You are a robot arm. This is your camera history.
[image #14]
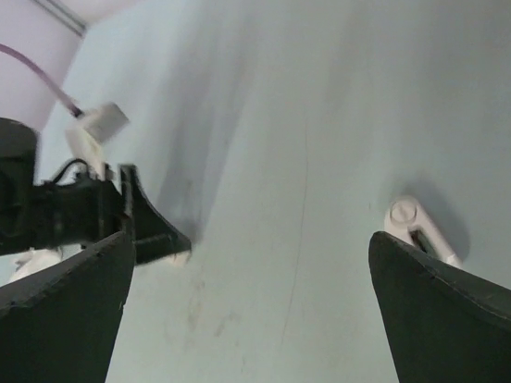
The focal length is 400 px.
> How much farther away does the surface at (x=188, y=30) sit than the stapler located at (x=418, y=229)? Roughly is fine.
Around 13 inches
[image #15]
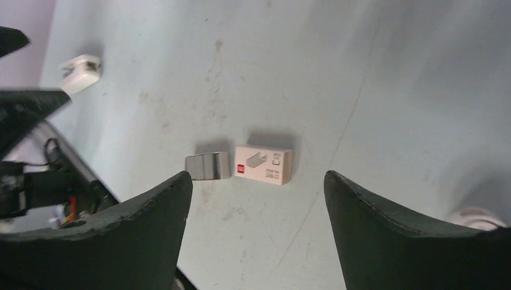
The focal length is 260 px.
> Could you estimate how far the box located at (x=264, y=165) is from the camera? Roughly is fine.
Around 9 inches
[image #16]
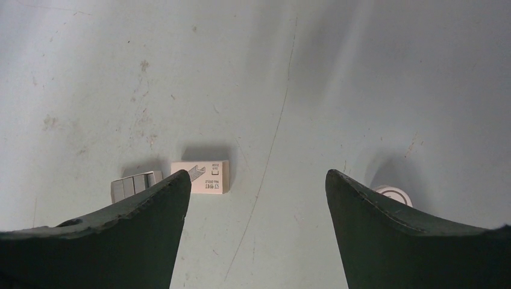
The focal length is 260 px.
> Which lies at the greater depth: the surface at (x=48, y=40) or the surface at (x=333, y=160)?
The surface at (x=48, y=40)
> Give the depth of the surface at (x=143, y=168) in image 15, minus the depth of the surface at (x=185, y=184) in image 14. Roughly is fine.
-5 inches
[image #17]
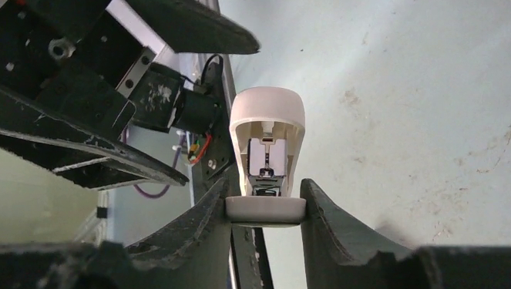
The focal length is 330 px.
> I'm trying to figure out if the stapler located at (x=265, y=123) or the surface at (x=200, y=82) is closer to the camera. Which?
The stapler located at (x=265, y=123)
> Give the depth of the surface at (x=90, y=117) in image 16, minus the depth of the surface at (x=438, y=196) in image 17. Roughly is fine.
2 inches
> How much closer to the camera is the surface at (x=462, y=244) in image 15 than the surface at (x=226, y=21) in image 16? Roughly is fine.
9 inches
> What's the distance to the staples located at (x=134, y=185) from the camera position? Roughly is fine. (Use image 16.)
Around 10 inches
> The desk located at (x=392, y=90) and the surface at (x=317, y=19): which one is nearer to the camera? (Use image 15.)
The desk located at (x=392, y=90)
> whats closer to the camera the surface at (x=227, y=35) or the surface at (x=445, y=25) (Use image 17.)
The surface at (x=227, y=35)
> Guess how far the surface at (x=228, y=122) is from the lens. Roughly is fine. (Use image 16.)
Around 10 inches
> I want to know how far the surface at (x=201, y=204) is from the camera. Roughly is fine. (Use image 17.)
Around 4 inches
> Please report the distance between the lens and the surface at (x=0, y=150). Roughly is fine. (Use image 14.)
Around 11 inches
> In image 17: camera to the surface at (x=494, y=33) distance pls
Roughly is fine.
Around 10 inches
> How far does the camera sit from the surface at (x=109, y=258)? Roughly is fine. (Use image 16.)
Around 3 inches
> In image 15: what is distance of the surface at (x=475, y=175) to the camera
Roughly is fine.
Around 7 inches
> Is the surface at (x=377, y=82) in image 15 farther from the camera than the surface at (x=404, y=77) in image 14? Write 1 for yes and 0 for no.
0
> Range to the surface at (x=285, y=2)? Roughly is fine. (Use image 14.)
Around 21 inches
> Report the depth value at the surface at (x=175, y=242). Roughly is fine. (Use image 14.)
Around 17 inches
